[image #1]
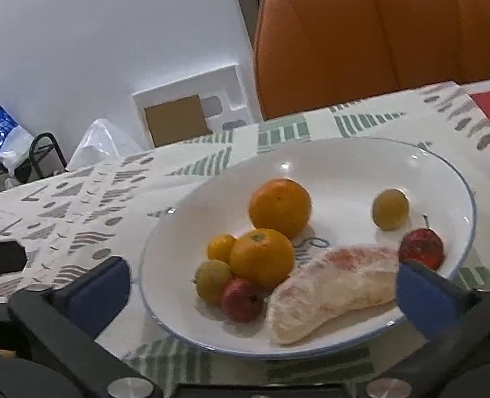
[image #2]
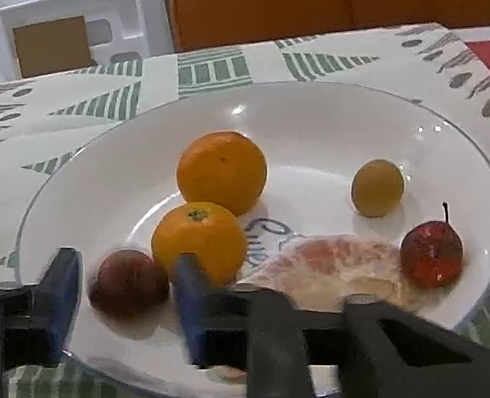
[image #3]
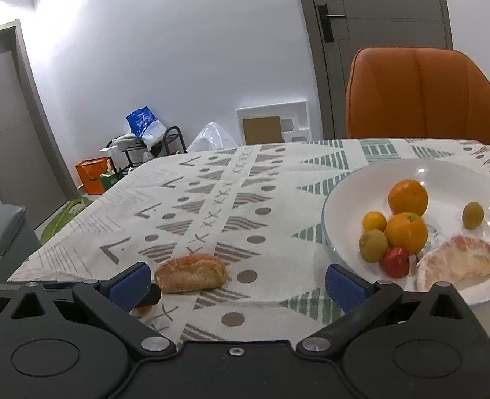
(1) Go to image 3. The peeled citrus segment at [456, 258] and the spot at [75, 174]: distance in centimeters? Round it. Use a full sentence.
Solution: Between the peeled citrus segment at [456, 258] and the spot at [75, 174], the distance is 296 cm.
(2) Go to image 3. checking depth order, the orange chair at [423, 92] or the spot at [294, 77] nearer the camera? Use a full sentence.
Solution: In the depth comparison of the orange chair at [423, 92] and the spot at [294, 77], the closer one is the orange chair at [423, 92].
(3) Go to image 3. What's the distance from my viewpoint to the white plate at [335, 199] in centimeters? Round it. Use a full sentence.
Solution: Measured from the camera, the white plate at [335, 199] is 25 cm away.
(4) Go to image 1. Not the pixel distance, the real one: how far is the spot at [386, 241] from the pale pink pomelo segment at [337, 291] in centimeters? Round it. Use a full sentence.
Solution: The straight-line distance between the spot at [386, 241] and the pale pink pomelo segment at [337, 291] is 6 cm.
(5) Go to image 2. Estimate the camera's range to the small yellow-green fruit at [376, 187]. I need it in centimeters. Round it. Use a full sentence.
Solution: Looking through the camera, the small yellow-green fruit at [376, 187] is about 25 cm away.
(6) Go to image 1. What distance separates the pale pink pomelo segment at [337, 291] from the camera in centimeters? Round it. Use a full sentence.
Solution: Seen from the camera, the pale pink pomelo segment at [337, 291] lies at a depth of 23 cm.
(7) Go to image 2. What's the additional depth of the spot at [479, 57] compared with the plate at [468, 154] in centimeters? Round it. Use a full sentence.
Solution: The range offset of the spot at [479, 57] beyond the plate at [468, 154] is 17 cm.
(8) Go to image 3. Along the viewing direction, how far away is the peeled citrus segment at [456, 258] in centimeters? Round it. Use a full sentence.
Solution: The z-distance from the camera to the peeled citrus segment at [456, 258] is 17 cm.
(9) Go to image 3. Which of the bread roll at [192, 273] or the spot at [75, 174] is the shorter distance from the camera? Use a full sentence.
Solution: Of the bread roll at [192, 273] and the spot at [75, 174], the lower depth value goes to the bread roll at [192, 273].
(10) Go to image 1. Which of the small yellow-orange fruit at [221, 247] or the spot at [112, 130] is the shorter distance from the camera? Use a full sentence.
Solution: Of the two, the small yellow-orange fruit at [221, 247] and the spot at [112, 130], the one nearest the camera is the small yellow-orange fruit at [221, 247].
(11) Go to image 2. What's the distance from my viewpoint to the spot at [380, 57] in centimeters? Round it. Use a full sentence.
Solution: From the lens, the spot at [380, 57] is about 41 cm away.
